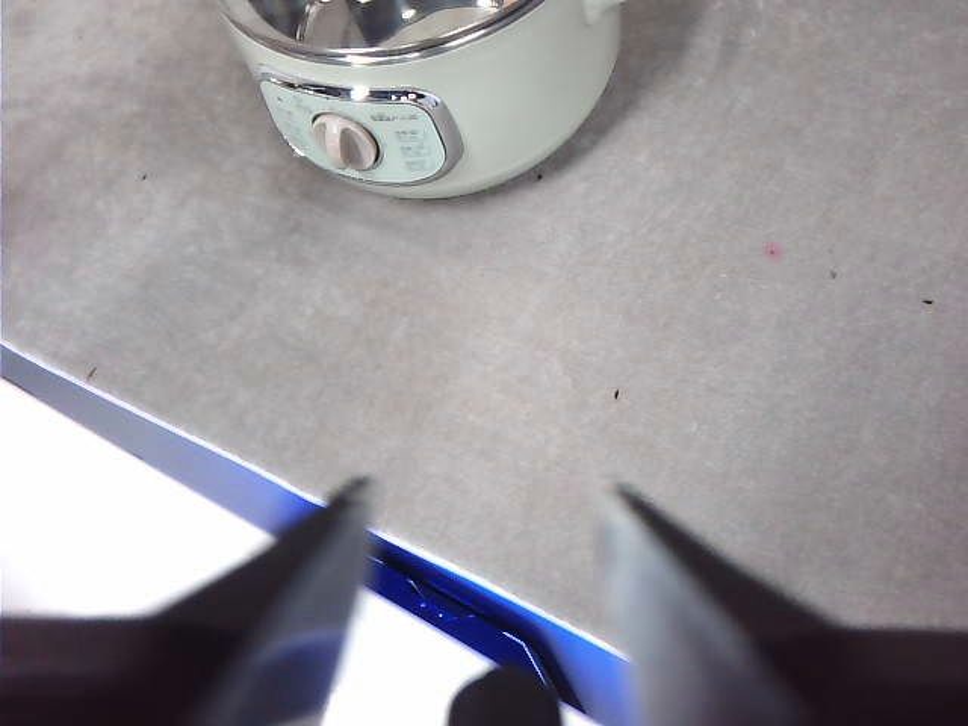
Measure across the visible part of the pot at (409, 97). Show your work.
Actual size ≈ 20.6 cm
Edge pixels: (265, 99), (596, 99)
Size in pixels = 596 - 265 = 331 px
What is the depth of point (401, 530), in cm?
39.0
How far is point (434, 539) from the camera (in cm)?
38.5
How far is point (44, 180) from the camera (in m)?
0.528
